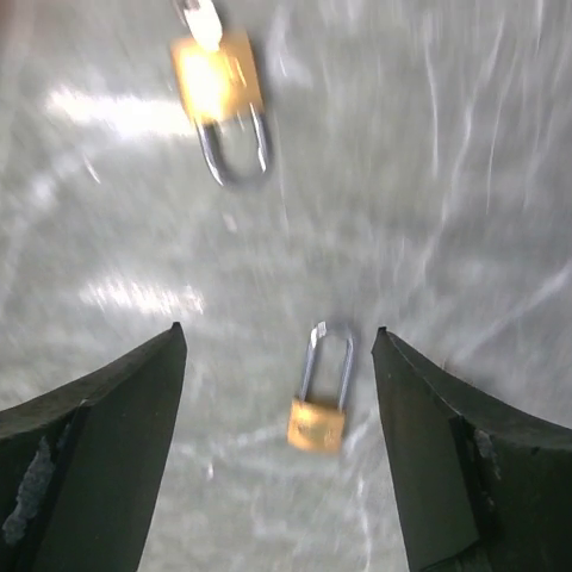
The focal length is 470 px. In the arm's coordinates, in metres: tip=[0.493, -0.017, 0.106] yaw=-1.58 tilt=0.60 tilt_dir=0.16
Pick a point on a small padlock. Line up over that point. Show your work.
Small padlock: at (319, 417)
Where the gripper would land: (306, 266)
Error right in the image ≈ 0.008 m
Error up in the image ≈ -0.081 m
Image right, in the arm's axes = (cos(yaw), sin(yaw)) = (cos(-1.58), sin(-1.58)) = (-0.009, -1.000)
Image up, in the arm's axes = (-sin(yaw), cos(yaw)) = (1.000, -0.009)
Move = error right × image right + error up × image up = 0.008 × (-0.009, -1.000) + (-0.081) × (1.000, -0.009) = (-0.081, -0.007) m
Goal = tip + move = (0.493, -0.017) + (-0.081, -0.007) = (0.412, -0.024) m
Length of the move = √((-0.081)² + (-0.007)²) = 0.081 m
Lined up already (within 0.02 m)? 0.081 ≥ 0.02, so no
